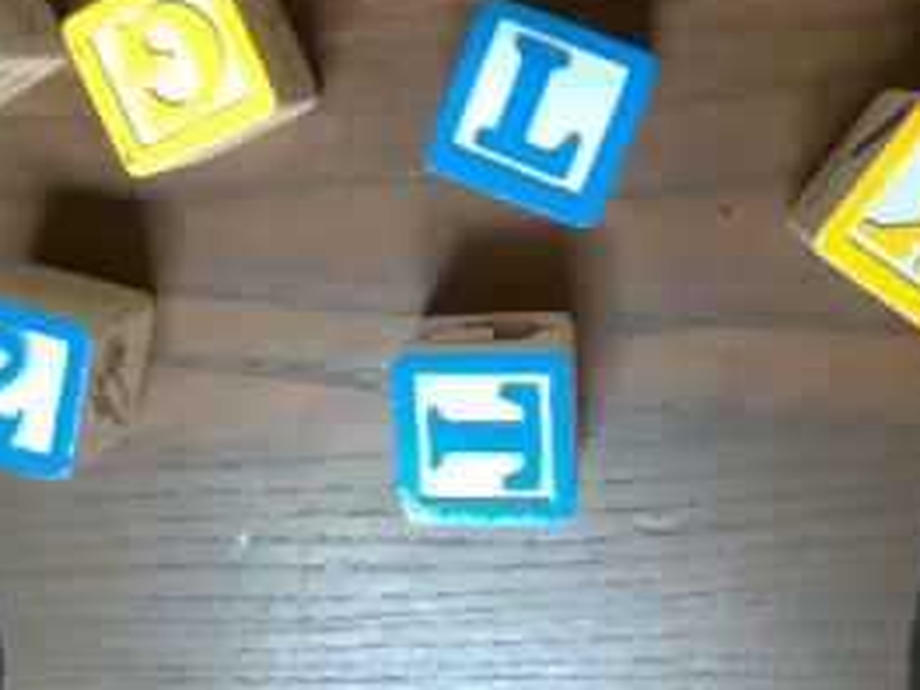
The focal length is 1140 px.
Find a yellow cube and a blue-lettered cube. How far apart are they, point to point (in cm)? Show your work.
Yellow cube: at (183, 43), depth ≈ 19.2 cm
Blue-lettered cube: at (550, 85), depth ≈ 18.3 cm
Difference across the image ≈ 6.2 cm
Depth difference = 19.2 − 18.3 = 0.9 cm
Straight-line distance = √(difference across the image² + depth difference²) = √(6.2² + 0.9²) = 6.3 cm
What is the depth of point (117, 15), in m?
0.193
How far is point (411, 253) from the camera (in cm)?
22.1
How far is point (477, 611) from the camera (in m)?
0.228
